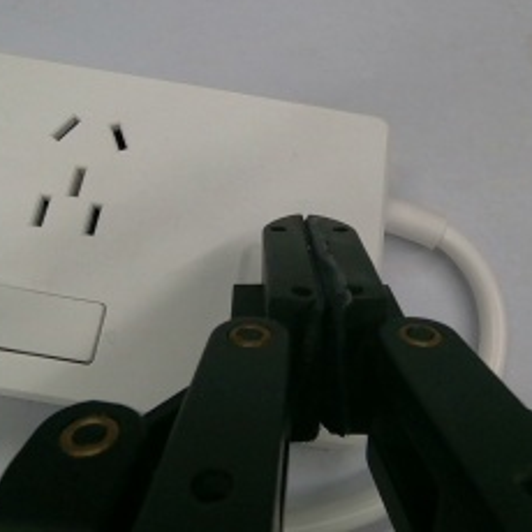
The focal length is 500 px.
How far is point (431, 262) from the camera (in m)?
0.150
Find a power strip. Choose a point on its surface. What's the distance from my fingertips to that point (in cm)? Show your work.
Where the fingertips would meet: pixel (313, 288), depth ≈ 11.4 cm
Power strip: pixel (31, 202), depth ≈ 12.2 cm
Forward = object depth − fingertip depth = 12.2 − 11.4 = 0.8 cm
Right of the fingertips ≈ -6.8 cm
Down from the fingertips ≈ -2.0 cm
Straight-line distance = √(forward² + right² + down²) = √(0.8² + (-6.8)² + (-2.0)²) = 7.1 cm
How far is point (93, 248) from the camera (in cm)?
11.9
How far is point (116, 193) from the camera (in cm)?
12.4
